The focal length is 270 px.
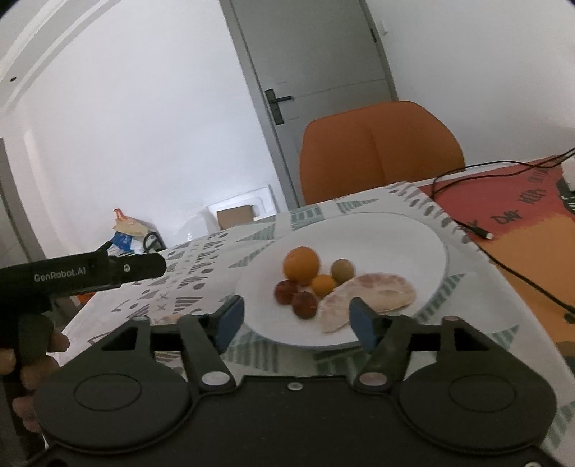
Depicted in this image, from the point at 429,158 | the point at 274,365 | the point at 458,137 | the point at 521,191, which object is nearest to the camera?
the point at 274,365

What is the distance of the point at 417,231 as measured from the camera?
0.258 meters

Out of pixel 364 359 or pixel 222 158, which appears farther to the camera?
pixel 222 158

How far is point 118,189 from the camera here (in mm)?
1713

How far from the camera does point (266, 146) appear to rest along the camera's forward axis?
161.0 cm

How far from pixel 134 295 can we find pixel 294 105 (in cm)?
144.9

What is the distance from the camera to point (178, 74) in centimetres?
139.2

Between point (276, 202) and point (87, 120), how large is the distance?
5.483 ft

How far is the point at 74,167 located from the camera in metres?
1.615

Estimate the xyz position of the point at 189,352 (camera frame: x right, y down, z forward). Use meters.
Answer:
(-0.030, 0.032, 0.066)

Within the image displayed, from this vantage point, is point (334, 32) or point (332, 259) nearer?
point (332, 259)

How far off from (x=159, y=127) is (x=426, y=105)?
5.392 feet

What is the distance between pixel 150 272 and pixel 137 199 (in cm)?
192.9

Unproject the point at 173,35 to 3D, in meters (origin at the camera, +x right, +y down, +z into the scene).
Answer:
(-0.807, -1.342, 1.264)

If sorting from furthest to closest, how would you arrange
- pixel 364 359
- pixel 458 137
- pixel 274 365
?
pixel 458 137
pixel 274 365
pixel 364 359

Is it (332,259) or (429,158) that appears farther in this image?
(429,158)

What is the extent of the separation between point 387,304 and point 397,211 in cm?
20.9

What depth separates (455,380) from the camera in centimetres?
4.9

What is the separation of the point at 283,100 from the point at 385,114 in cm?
97.1

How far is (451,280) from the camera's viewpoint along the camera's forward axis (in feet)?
0.725

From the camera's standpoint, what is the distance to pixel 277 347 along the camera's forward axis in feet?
0.730

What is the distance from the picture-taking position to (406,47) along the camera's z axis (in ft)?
3.425

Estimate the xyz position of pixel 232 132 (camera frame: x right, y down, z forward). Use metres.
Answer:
(-0.395, -0.665, 1.569)
